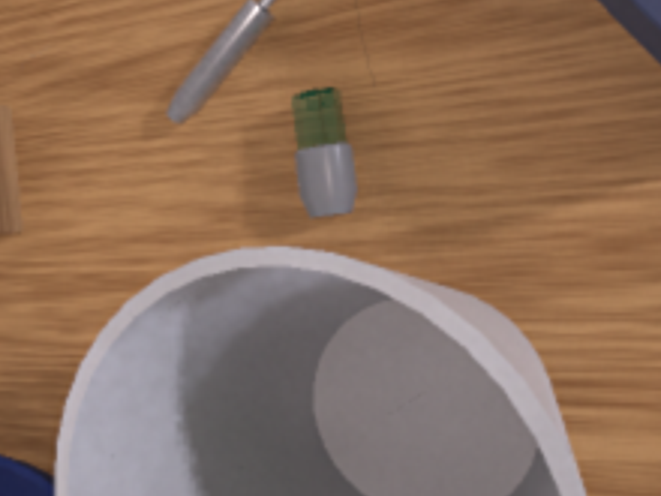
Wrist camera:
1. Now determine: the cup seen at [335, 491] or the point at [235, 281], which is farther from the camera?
cup seen at [335, 491]
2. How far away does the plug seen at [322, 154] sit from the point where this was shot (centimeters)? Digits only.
20.1
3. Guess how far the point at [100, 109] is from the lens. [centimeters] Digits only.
23.9
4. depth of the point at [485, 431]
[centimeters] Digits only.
19.8
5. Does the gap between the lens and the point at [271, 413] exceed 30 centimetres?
no
